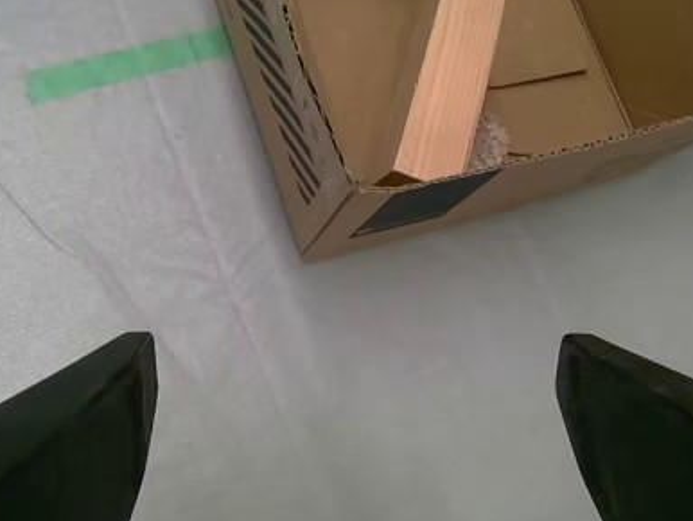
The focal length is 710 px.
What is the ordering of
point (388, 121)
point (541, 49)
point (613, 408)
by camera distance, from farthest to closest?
point (541, 49) → point (388, 121) → point (613, 408)

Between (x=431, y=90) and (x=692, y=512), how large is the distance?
0.947 feet

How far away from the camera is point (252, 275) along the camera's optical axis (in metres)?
0.363

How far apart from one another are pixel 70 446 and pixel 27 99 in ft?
1.086

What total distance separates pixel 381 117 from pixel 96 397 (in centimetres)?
34.1

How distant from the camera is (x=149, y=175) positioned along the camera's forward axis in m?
0.362

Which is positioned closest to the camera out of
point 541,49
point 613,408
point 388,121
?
point 613,408

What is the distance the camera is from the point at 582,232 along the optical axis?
0.425 meters

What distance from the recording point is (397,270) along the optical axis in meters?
0.387

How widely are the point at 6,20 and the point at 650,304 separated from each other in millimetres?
396

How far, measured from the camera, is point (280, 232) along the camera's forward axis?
37.4 centimetres

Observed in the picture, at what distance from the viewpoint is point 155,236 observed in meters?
0.354

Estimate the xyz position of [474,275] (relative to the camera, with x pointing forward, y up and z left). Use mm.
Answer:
(398, -8, -70)

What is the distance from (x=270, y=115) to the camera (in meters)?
0.352

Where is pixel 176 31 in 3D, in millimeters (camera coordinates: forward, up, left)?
(389, 130, 96)

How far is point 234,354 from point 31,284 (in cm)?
10.4

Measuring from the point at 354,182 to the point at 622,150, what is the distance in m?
0.151

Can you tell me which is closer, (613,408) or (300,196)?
(613,408)

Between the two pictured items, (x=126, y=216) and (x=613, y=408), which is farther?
(x=126, y=216)

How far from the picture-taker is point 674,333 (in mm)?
423

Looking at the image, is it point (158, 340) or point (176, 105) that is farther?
point (176, 105)

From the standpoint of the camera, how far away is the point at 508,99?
1.418ft

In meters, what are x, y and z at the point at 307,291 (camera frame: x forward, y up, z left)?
(0.369, -0.016, 0.021)
